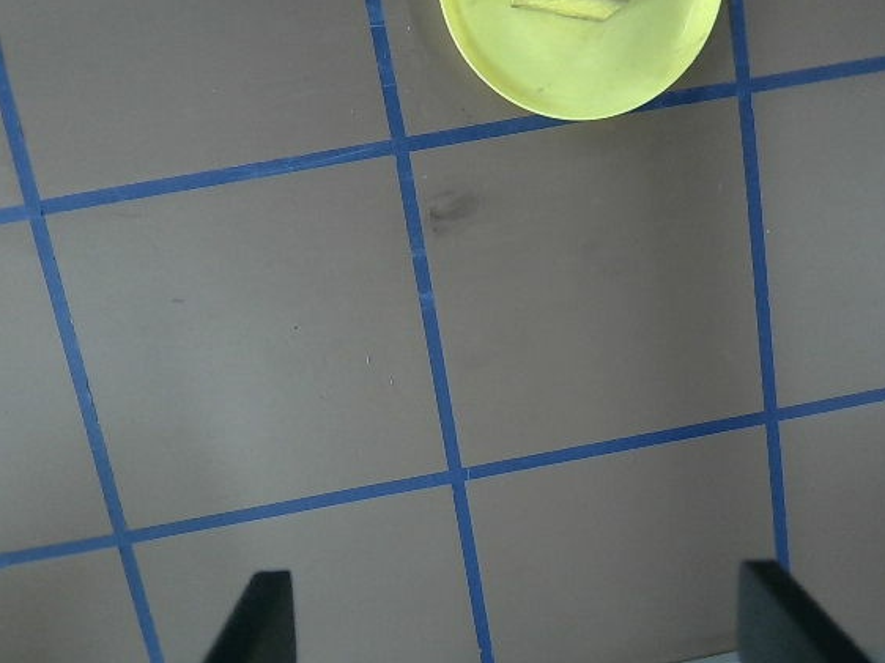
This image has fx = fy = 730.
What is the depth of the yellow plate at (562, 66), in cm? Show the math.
Real size ~ 17.2 cm
Edge pixels: (448, 25), (712, 25)
Size in the image = 712 - 448 = 264 px
Distance = focal length * real size / size in the image = 730 * 17.2 / 264 = 47.6 cm
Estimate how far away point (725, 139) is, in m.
0.50
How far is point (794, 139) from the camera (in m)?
0.51
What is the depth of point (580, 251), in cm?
51.0
